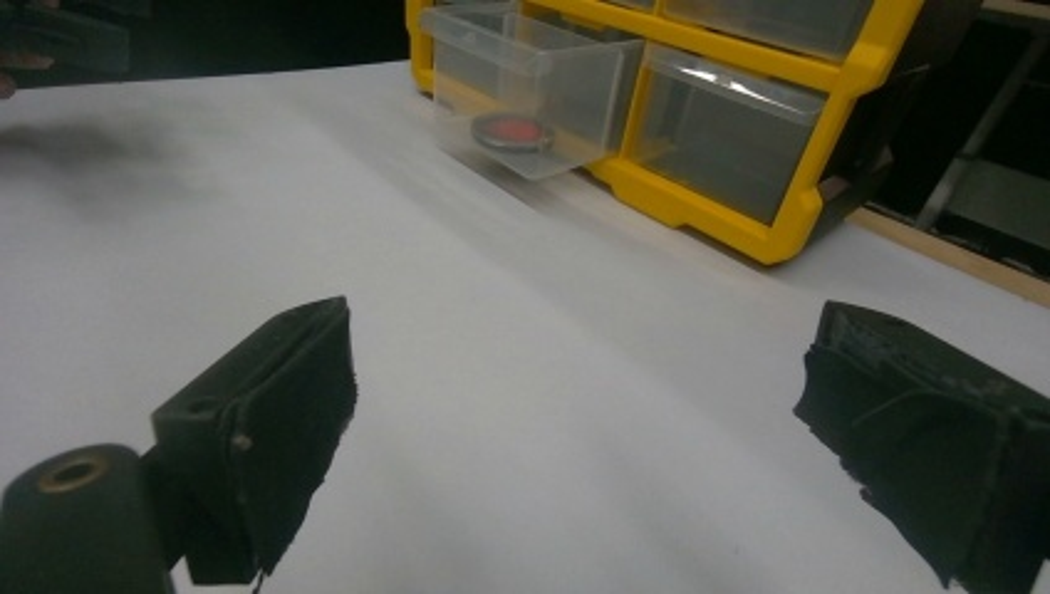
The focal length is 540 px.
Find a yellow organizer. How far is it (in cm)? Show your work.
Pixel: (689, 48)
Edges: (720, 33), (720, 241)
Size in the image = 241 - 33 = 208 px
Real size ≈ 12.1 cm
Depth = focal length * real size / size in the image = 540 * 12.1 / 208 = 31.4 cm
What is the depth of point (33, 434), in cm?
19.0
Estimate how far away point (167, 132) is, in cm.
40.0
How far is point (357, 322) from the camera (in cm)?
25.6
